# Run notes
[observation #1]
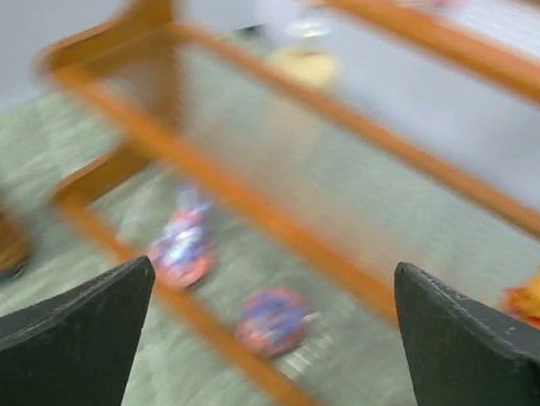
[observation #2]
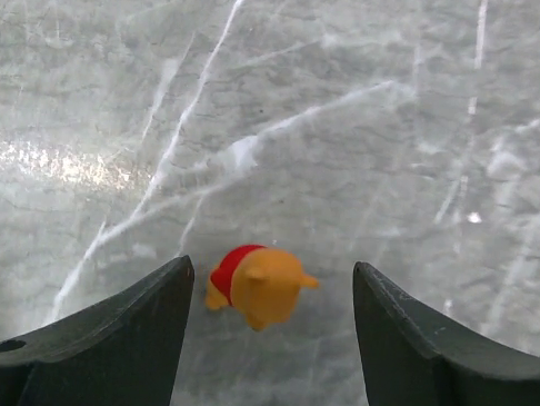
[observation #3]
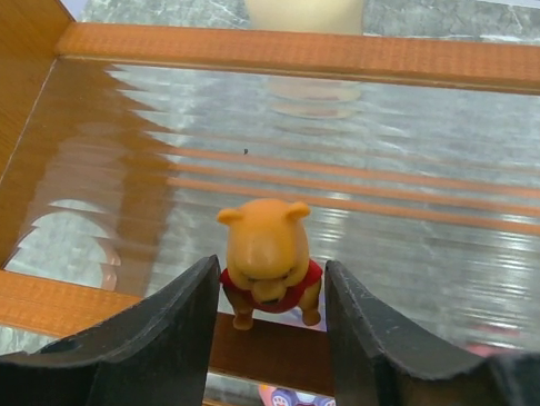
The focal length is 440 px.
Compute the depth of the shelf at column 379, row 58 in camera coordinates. 178 millimeters
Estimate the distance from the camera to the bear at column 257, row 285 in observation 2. 135 millimeters
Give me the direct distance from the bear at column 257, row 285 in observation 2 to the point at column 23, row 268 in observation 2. 89 millimeters
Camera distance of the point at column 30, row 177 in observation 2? 162 millimeters
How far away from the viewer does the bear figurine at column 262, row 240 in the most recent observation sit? 113 millimeters
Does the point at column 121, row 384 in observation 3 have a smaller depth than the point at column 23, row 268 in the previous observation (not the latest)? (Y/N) Y
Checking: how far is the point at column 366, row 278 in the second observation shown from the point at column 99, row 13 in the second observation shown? 142 millimeters
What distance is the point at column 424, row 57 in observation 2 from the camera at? 211 millimeters
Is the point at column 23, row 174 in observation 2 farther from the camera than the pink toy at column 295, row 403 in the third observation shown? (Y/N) N
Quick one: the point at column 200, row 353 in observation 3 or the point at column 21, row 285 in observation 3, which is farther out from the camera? the point at column 21, row 285 in observation 3
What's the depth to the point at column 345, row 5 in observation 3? 266 millimeters
